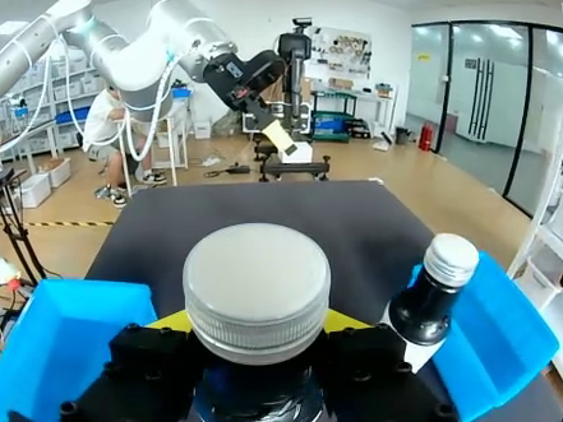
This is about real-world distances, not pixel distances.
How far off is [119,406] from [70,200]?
2788 mm

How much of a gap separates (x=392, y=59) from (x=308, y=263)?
5071mm

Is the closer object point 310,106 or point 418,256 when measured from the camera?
point 418,256

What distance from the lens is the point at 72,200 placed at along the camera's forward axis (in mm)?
2014

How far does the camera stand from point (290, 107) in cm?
241.2

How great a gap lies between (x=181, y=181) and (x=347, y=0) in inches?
153.05

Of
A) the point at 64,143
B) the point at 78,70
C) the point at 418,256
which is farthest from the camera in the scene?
the point at 64,143

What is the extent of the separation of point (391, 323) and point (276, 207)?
42.8 centimetres

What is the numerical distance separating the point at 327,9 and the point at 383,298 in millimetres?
4561

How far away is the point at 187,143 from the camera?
353.8cm

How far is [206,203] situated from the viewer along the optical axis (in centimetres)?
59.7

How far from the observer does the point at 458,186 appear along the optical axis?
2.733 meters

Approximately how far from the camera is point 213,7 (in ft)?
10.281

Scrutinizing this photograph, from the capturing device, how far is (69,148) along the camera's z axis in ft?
10.995

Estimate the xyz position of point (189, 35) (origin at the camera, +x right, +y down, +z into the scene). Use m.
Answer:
(-0.145, -0.285, 0.349)

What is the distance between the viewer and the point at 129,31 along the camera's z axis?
299.7cm

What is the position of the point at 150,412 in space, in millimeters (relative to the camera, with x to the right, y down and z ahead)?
(-31, 50, 46)

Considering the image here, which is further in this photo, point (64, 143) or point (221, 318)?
point (64, 143)

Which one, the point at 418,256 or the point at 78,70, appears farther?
the point at 78,70

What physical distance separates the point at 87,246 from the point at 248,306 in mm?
1973

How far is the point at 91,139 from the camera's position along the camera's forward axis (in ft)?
5.819

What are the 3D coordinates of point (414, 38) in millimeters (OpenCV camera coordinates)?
(2423, -3080, 3689)

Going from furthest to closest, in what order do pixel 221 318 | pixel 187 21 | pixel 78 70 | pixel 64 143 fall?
pixel 64 143, pixel 78 70, pixel 187 21, pixel 221 318
